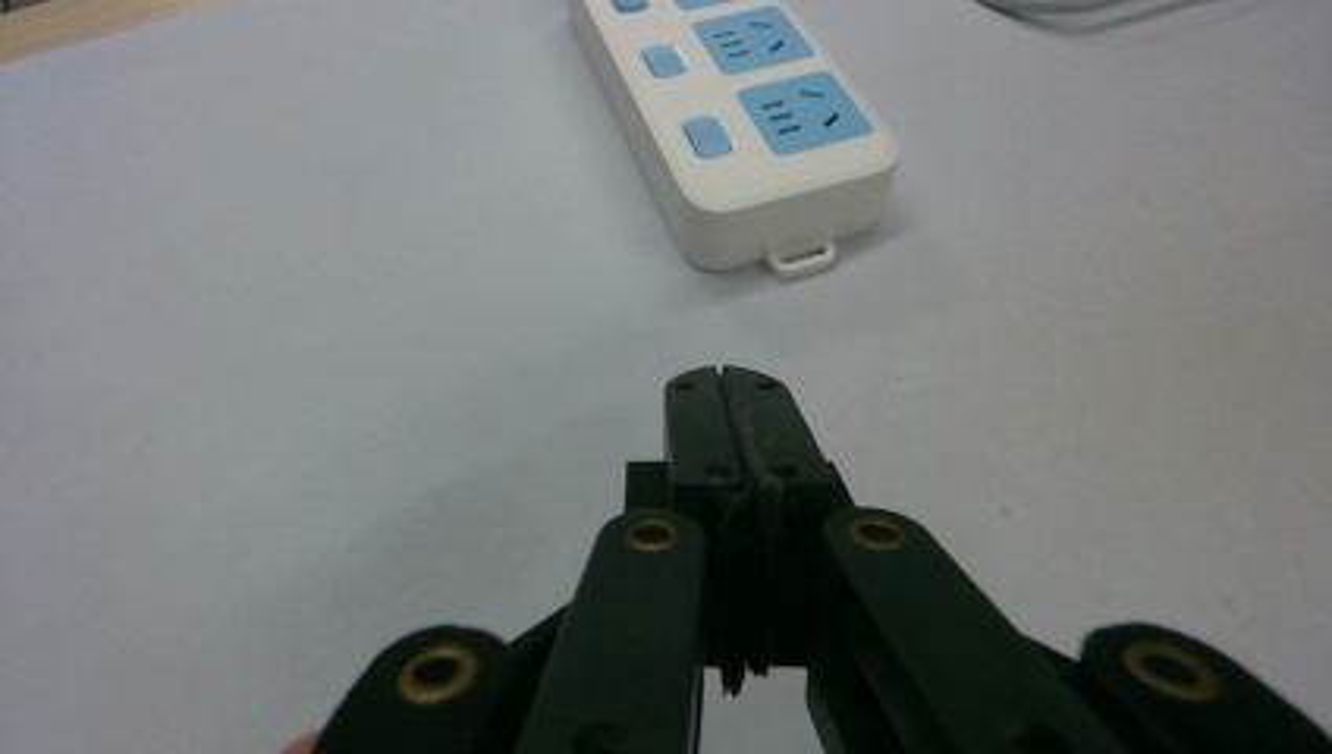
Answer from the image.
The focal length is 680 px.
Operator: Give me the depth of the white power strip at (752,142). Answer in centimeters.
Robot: 21.1
